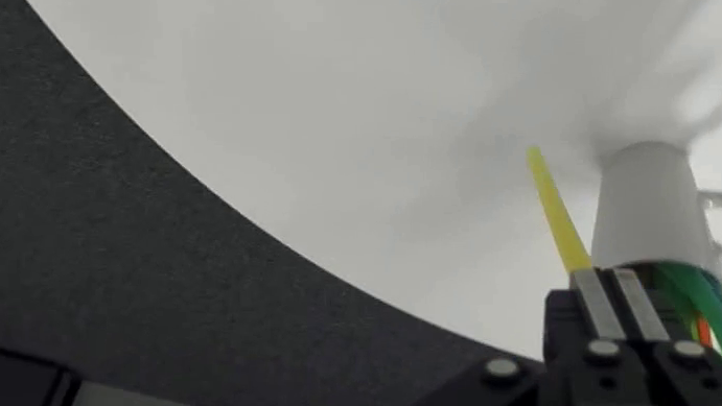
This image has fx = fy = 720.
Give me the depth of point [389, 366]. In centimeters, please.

roughly 258.6 centimeters

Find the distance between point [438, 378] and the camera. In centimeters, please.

roughly 260.1 centimeters

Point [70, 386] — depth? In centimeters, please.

roughly 316.0 centimeters

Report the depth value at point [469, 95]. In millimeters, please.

roughly 483 millimeters

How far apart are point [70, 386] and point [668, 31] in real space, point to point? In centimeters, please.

roughly 319.6 centimeters

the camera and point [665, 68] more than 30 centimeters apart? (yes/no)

yes

